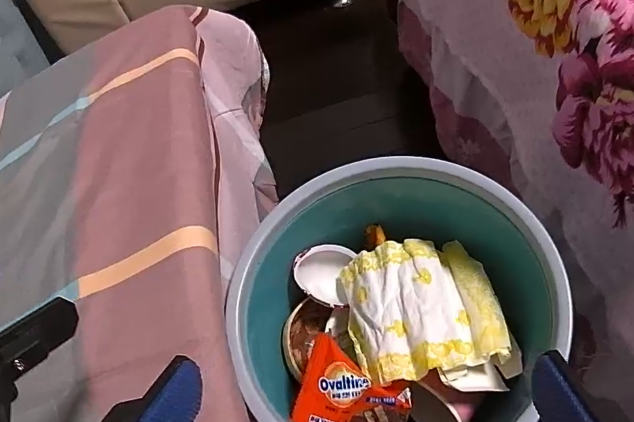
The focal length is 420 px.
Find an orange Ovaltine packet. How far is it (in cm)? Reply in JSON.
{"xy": [350, 401], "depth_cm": 26.5}
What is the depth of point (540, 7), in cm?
27.7
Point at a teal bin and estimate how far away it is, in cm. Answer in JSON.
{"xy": [551, 275], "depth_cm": 26.4}
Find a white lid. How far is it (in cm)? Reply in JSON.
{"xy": [316, 275], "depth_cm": 36.2}
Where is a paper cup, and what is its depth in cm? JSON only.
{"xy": [445, 411], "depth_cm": 29.5}
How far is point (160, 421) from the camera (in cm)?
8.7
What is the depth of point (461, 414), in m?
0.292
